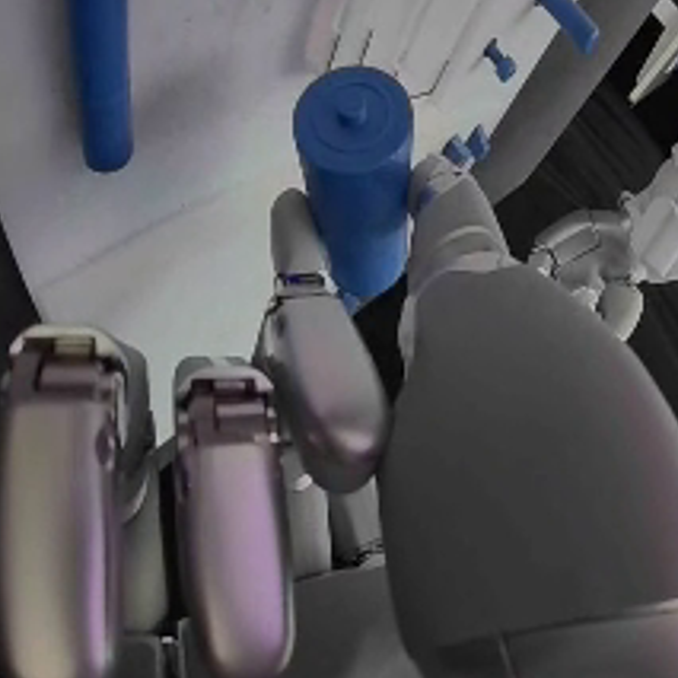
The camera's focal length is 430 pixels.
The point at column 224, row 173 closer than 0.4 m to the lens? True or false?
True
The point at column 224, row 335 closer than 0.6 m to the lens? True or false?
True
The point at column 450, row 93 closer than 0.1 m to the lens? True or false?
False
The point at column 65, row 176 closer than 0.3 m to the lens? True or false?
True
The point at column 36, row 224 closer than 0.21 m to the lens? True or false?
True
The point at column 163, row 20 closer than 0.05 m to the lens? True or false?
False
